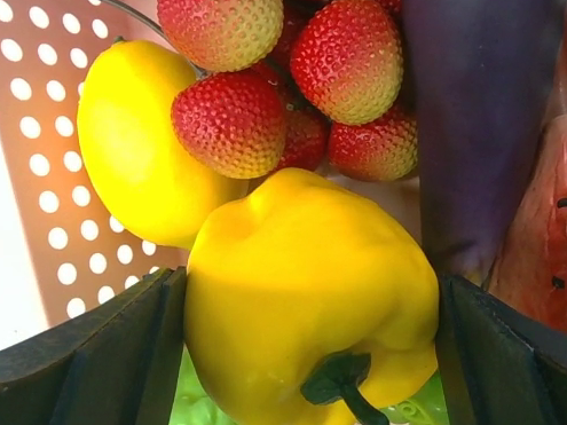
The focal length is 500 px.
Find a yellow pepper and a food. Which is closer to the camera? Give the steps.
Yellow pepper: pixel (312, 283), depth ≈ 12.1 cm
Food: pixel (160, 191), depth ≈ 19.0 cm
Depths: 12.1 < 19.0
Answer: yellow pepper
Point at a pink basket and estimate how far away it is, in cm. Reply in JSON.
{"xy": [46, 29], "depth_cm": 20.4}
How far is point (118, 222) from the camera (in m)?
0.226
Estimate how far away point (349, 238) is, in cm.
12.6
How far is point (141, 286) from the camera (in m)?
0.125
